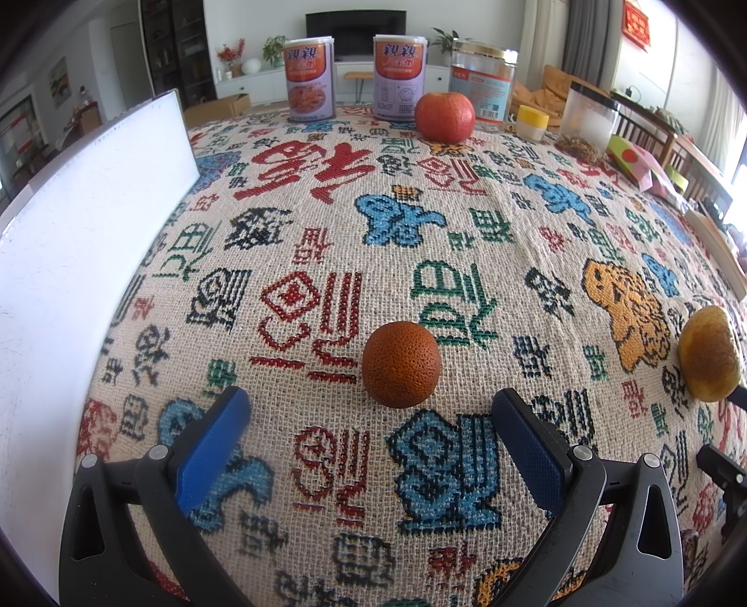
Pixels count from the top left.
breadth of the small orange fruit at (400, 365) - 2.8 cm
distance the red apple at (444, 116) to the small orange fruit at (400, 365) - 26.6 cm
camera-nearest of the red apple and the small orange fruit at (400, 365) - the small orange fruit
